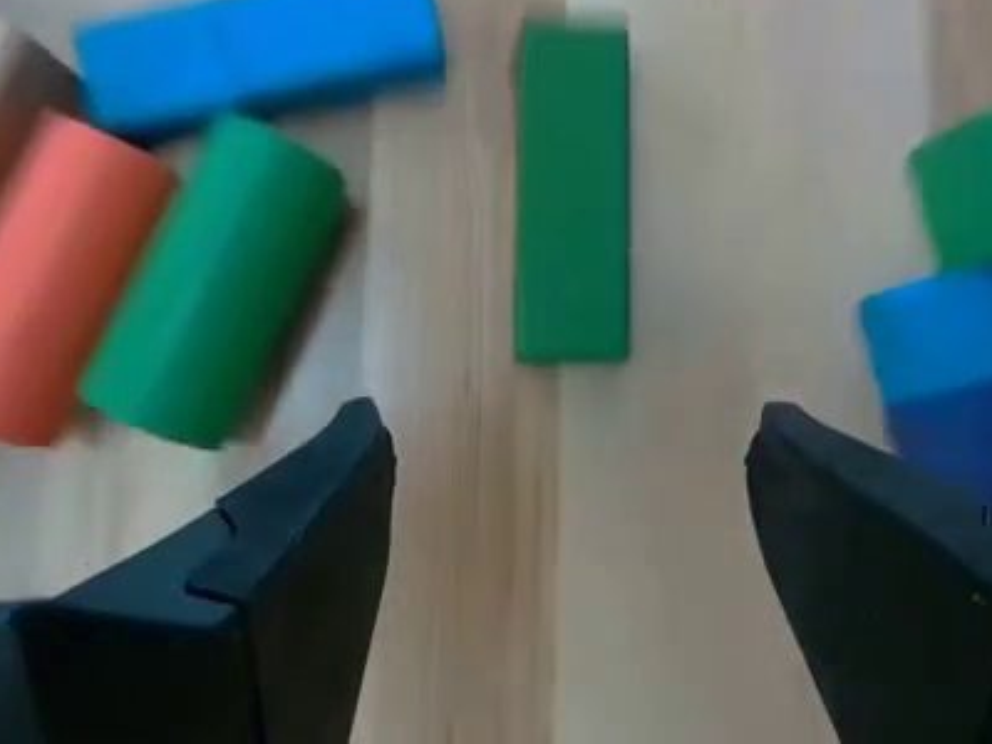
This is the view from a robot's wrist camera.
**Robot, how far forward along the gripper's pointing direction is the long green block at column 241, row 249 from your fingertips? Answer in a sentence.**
In the gripper's forward direction, the gap from the tips to the long green block at column 241, row 249 measures 1.9 inches.

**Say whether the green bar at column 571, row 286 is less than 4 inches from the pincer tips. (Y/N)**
Y

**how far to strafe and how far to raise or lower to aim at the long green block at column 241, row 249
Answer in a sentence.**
Aiming the tool tip at the long green block at column 241, row 249 without moving forward requires 2.3 inches left and 0.5 inches up.

